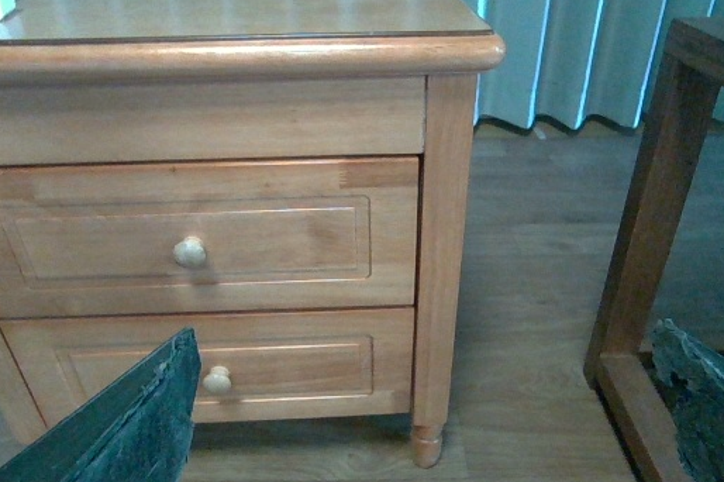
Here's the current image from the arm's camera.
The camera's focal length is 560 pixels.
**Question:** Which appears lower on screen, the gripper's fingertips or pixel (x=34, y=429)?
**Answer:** pixel (x=34, y=429)

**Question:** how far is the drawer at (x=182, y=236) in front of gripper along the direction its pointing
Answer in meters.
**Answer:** 0.314 m

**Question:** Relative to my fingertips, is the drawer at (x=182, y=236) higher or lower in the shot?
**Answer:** higher

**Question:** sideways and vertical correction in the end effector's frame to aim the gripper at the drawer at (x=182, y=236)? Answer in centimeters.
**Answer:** left by 16.6 cm / down by 17.4 cm

